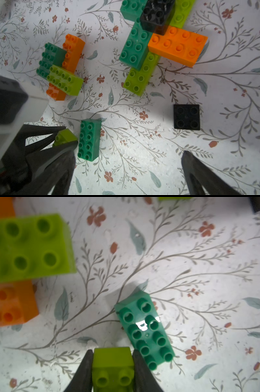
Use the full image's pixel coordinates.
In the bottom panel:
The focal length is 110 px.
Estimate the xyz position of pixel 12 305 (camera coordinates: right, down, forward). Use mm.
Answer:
(-92, 9, 73)

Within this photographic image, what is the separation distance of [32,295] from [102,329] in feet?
0.236

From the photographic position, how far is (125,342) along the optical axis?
0.116 m

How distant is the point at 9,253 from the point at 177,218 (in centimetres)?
13.0

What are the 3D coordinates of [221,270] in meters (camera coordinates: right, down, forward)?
(0.088, -0.022, 0.122)

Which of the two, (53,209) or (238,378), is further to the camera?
(238,378)

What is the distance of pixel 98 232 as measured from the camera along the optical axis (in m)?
0.093

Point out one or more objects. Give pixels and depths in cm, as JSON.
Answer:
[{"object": "mat", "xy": [202, 264], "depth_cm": 11.7}, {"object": "lime brick", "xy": [112, 363], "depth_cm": 7.5}, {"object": "green brick", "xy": [145, 332], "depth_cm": 9.7}]

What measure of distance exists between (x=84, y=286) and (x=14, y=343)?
0.294ft

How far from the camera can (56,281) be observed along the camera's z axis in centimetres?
9.3

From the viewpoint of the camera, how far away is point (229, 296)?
0.129m

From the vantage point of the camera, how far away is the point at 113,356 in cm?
8.0

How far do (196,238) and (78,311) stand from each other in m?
0.130

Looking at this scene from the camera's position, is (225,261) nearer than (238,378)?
Yes

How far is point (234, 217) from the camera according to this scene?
115 millimetres

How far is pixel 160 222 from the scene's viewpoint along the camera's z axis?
10.3cm

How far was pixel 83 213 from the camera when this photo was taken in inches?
3.48

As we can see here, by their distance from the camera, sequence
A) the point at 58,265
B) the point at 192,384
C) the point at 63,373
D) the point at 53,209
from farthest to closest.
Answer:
1. the point at 192,384
2. the point at 63,373
3. the point at 53,209
4. the point at 58,265
